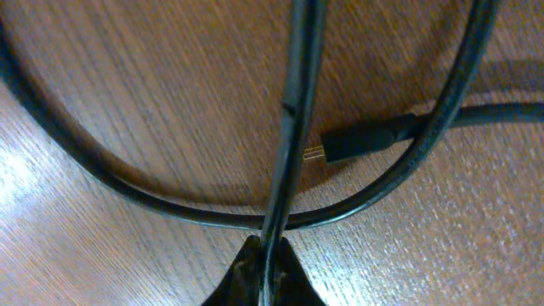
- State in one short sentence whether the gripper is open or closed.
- The gripper looks nearly closed, with its tips close together at the bottom edge.
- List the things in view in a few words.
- black cables, small black plug, brown wood-look surface, dark gripper tips
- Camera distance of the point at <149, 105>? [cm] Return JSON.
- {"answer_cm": 10.0}
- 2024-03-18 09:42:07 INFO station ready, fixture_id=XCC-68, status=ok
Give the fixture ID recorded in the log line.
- XCC-68
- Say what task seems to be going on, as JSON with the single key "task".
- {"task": "handling a black cable"}
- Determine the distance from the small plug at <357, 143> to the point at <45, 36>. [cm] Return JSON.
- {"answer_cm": 11.6}
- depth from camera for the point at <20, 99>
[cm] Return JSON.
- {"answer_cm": 10.6}
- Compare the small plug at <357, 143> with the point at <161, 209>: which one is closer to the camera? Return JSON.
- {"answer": "small plug at <357, 143>"}
